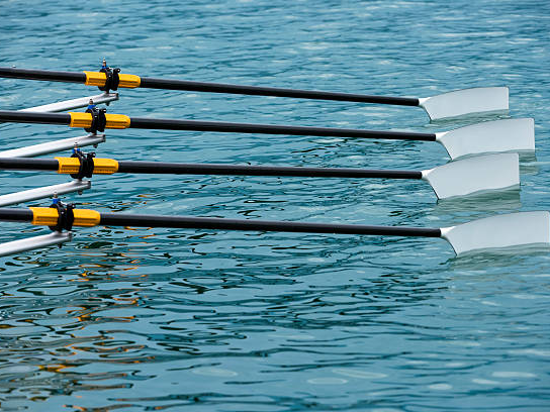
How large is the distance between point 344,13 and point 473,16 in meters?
1.83

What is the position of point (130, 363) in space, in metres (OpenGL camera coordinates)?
(-0.65, -0.71, -8.92)

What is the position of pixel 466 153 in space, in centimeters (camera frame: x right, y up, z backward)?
(144, 39, -1479)

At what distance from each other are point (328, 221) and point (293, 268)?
1.46m

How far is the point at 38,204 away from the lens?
13.5 m

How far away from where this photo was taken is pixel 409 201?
13327mm

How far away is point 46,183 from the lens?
14.5m

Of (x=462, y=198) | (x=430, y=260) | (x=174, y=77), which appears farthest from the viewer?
(x=174, y=77)

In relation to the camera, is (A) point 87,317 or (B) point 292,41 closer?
(A) point 87,317

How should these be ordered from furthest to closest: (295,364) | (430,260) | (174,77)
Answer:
(174,77) → (430,260) → (295,364)

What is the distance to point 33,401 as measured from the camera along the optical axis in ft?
27.1

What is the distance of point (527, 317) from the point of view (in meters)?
9.60

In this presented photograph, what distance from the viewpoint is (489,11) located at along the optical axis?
974 inches

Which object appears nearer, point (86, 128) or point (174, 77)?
point (86, 128)

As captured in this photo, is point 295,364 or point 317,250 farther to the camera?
point 317,250

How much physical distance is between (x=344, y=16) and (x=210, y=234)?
1298 cm

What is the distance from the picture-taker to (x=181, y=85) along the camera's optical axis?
561 inches

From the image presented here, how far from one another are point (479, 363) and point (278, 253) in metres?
2.99

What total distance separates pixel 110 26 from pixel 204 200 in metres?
11.4

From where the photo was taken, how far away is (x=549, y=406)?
8.04 meters

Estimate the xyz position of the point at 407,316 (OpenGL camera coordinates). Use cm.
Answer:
(66, -55, -975)

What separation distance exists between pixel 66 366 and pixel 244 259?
268cm

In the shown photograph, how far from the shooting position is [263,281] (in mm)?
10727
